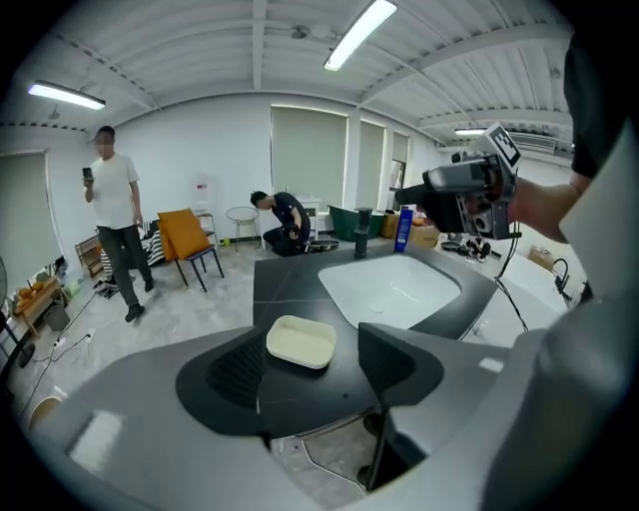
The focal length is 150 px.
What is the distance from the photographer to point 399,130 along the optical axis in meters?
2.86

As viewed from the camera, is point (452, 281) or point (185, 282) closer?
point (452, 281)

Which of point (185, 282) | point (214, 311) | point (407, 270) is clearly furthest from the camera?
point (185, 282)

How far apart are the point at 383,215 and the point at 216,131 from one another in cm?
355.9

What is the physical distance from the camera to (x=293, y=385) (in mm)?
174

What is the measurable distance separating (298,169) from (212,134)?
169.0 centimetres

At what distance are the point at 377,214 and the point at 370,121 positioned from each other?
217.7cm

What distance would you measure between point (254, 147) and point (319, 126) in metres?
1.38

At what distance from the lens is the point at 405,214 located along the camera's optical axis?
0.57 meters

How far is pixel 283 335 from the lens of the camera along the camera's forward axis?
232mm

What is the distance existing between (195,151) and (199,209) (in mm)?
1027

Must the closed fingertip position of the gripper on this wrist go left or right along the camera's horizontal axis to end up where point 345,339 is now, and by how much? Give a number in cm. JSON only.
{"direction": "right", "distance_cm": 5.0}

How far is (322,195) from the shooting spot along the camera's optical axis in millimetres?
3095

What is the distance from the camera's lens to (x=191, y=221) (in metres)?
1.33

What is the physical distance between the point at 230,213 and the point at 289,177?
1289mm

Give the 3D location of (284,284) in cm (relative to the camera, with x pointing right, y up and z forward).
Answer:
(-8.6, -9.3, 40.7)

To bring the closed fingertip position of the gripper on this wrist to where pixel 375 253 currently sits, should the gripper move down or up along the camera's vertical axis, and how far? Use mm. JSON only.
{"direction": "up", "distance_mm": 47}

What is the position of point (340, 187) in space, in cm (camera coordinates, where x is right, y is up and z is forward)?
(58.0, 143.9, 316.5)

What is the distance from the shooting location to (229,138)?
1.99 m

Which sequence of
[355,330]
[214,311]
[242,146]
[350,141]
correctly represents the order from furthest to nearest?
[350,141] → [242,146] → [214,311] → [355,330]

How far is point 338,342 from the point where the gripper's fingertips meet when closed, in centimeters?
18.1

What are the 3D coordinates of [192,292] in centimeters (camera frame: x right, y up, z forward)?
(-133.8, -45.4, 133.9)

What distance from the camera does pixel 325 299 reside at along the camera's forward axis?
14.02 inches

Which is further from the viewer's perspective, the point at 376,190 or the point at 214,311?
the point at 376,190

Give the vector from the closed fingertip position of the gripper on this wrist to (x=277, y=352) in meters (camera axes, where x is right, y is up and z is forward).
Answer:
(-0.066, -0.103, 0.092)

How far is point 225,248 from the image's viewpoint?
2.44 metres
